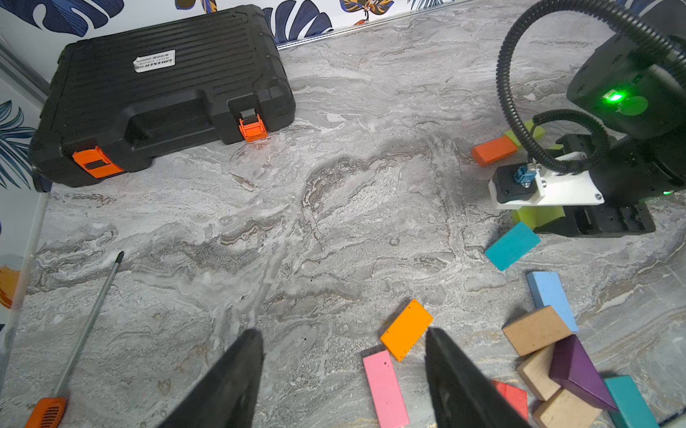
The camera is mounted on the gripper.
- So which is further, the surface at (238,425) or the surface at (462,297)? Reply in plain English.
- The more distant is the surface at (462,297).
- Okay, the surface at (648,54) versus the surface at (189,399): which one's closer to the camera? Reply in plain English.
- I'd say the surface at (189,399).
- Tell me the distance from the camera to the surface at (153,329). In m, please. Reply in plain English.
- 0.329 m.
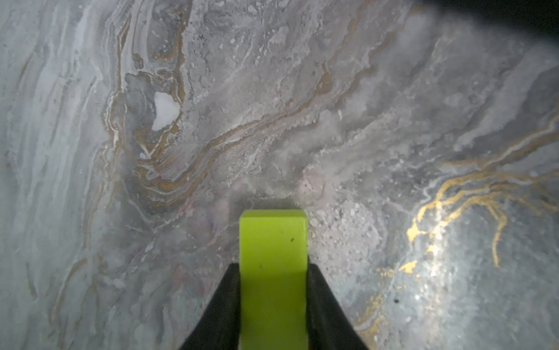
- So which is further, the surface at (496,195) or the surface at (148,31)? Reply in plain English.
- The more distant is the surface at (148,31).
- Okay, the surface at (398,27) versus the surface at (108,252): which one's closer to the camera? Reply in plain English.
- I'd say the surface at (398,27).
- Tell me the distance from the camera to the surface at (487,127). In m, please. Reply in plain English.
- 0.083 m.
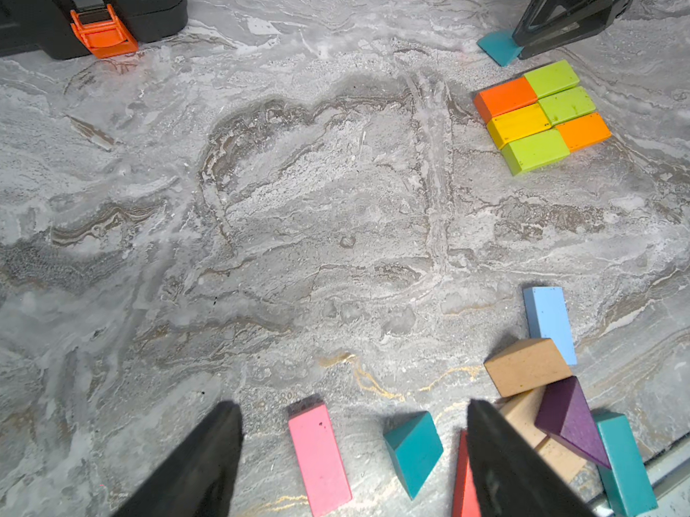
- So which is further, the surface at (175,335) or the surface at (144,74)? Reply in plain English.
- The more distant is the surface at (144,74).
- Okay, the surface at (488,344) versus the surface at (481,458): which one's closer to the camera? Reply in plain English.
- I'd say the surface at (481,458).
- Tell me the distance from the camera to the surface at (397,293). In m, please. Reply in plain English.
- 0.297 m.
